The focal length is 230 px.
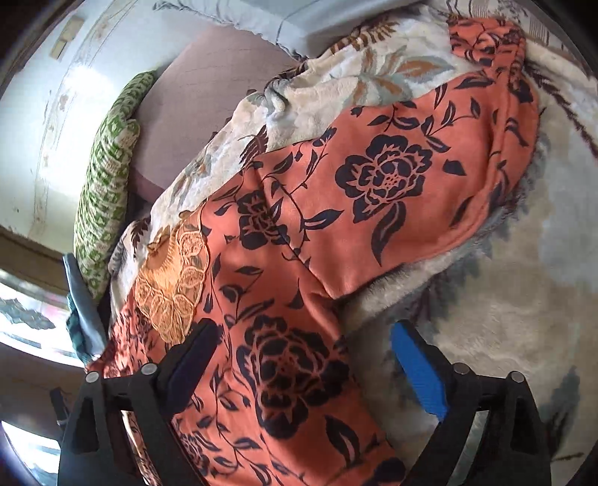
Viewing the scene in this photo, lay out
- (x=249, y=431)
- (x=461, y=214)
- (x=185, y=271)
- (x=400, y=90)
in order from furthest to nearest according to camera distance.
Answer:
(x=185, y=271), (x=400, y=90), (x=249, y=431), (x=461, y=214)

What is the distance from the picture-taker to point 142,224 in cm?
44.6

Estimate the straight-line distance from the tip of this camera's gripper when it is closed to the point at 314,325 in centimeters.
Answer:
0.7

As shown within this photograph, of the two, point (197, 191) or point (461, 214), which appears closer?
point (461, 214)

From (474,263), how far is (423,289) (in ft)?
0.118

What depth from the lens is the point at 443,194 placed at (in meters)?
0.119

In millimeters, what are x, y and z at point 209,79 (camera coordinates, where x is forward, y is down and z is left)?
(329, -353, 187)

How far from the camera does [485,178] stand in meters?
0.097

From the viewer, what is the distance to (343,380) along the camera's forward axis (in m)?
0.118

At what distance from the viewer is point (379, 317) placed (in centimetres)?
13.1

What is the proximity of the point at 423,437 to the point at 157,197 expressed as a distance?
26.42 inches

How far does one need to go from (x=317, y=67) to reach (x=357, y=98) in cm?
11.9

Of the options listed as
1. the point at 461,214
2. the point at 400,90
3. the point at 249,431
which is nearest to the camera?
the point at 461,214

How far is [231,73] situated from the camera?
0.327m

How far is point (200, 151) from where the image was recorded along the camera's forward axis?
389mm

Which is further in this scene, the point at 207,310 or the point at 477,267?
the point at 207,310

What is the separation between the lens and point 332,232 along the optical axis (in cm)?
15.6

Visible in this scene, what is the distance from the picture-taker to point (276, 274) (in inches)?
6.46

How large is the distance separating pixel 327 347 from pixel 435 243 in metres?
0.084

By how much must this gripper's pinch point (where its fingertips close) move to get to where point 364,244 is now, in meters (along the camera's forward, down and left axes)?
(0.004, -0.044, -0.035)

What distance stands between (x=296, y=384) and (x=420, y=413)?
76 mm

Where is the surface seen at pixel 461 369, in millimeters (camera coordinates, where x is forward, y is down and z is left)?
(65, 43, -61)

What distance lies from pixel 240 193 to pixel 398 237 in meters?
0.152

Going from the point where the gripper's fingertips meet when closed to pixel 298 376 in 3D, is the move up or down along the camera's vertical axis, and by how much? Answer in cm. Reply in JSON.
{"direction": "down", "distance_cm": 3.0}

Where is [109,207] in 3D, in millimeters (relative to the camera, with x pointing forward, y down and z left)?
(409, -121, 478)

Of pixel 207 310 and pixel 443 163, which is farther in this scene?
pixel 207 310

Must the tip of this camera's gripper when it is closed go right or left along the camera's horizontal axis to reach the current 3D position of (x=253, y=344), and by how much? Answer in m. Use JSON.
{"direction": "left", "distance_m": 0.031}
